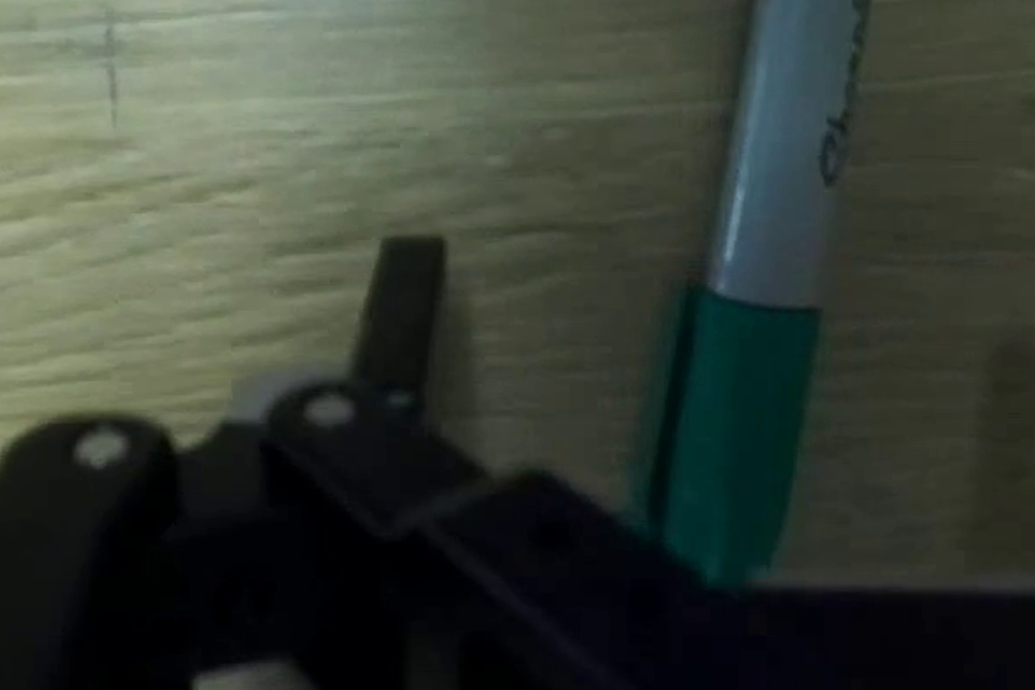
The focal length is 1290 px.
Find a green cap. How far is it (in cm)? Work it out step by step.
Location: (752, 410)
Endpoints: (658, 422), (798, 450)
Apparent size = sqrt((798 - 658)**2 + (450 - 422)**2) = 143 px
True size ~ 2.0 cm
Depth = focal length * true size / apparent size = 1290 * 2.0 / 143 = 18.0 cm
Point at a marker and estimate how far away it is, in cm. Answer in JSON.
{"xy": [824, 13], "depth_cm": 17.7}
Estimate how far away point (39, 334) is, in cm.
19.0
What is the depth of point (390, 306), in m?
0.14
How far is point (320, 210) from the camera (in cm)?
19.1
